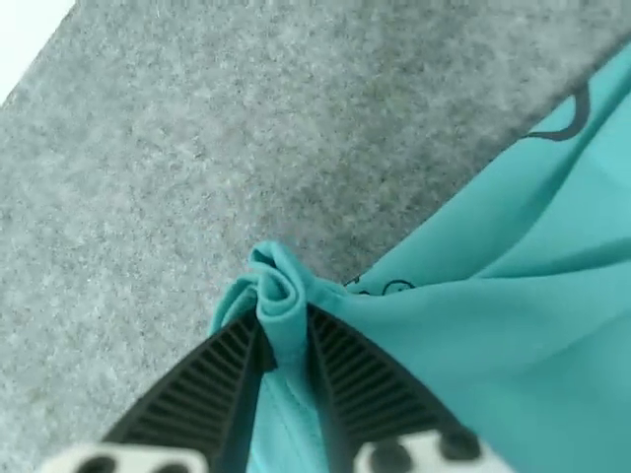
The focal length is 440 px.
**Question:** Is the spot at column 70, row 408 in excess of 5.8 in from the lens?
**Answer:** yes

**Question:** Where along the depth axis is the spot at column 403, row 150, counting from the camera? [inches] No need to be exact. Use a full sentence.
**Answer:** The spot at column 403, row 150 appears at a camera distance of 6 in.

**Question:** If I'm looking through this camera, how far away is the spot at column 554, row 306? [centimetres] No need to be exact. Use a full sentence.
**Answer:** Seen from the camera, the spot at column 554, row 306 lies at a depth of 12 cm.

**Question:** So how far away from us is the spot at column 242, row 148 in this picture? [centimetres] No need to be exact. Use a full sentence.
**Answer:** The spot at column 242, row 148 sits 18 cm from the camera.

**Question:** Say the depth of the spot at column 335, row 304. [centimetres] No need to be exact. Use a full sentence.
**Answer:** The distance from the camera to the spot at column 335, row 304 is 13 cm.

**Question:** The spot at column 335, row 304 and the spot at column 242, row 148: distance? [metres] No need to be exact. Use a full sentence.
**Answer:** The Euclidean distance from the spot at column 335, row 304 to the spot at column 242, row 148 measures 0.08 m.

